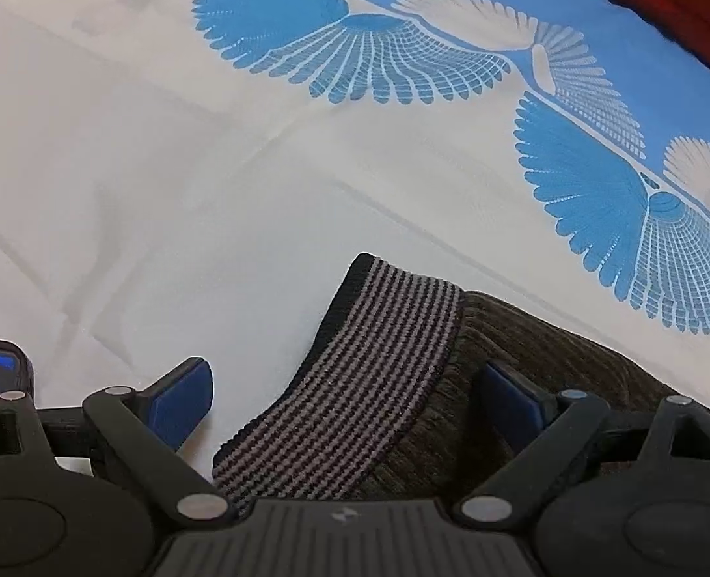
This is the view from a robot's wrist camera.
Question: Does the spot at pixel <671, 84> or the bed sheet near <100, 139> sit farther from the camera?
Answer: spot at pixel <671, 84>

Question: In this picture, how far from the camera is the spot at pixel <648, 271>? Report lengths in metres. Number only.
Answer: 0.301

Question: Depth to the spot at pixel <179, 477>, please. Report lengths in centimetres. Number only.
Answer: 6.9

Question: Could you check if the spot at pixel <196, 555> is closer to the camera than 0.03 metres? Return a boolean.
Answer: False

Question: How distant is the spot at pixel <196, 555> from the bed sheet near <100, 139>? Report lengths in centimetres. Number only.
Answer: 26.7

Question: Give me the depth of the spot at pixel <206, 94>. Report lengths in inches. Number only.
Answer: 11.2

